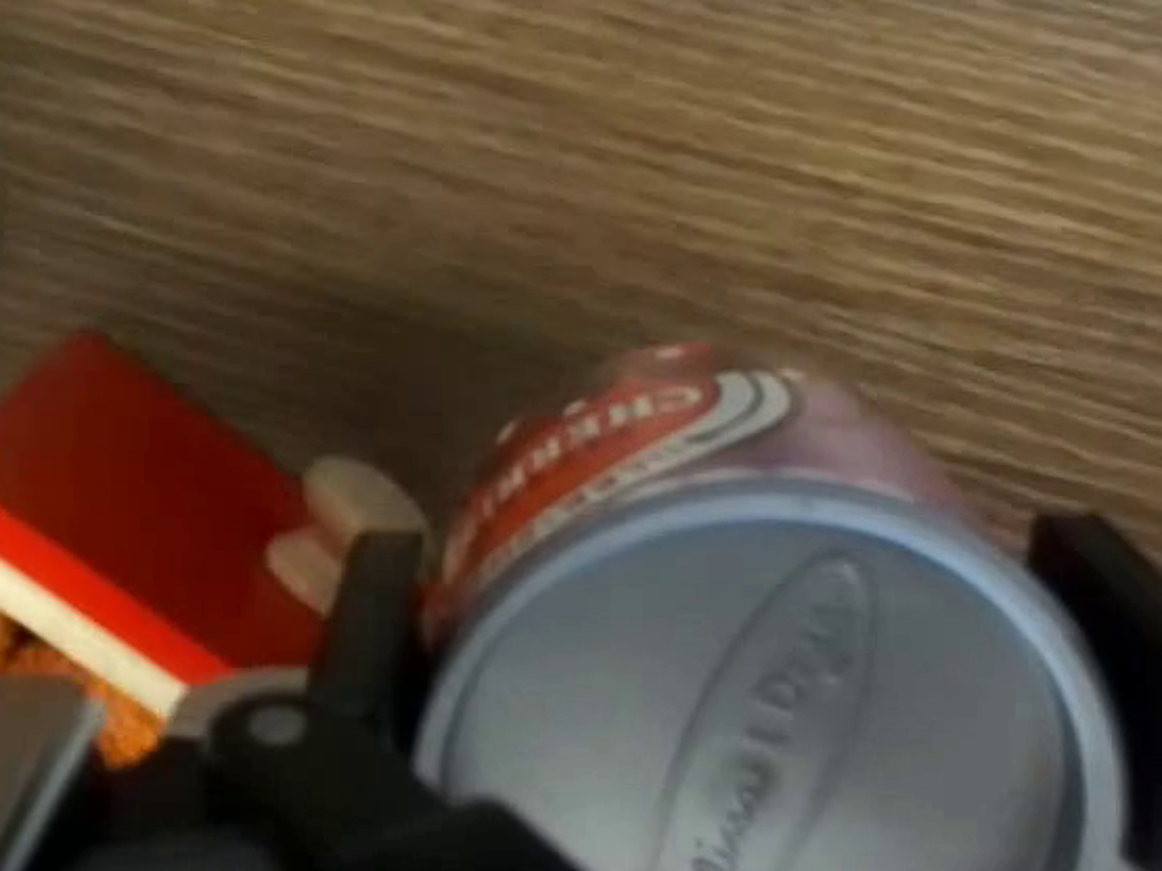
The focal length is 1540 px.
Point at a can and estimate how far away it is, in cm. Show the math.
Position in the image: (769, 687)
Endpoints: (439, 640), (1082, 646)
Span in the image = sqrt((1082 - 439)^2 + (646 - 640)^2) = 643 px
Real span ≈ 5.8 cm
Distance from the camera = focal length * real span / span in the image = 1540 * 5.8 / 643 = 13.9 cm
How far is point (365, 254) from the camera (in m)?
0.295
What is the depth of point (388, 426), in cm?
30.8
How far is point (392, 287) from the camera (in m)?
0.297
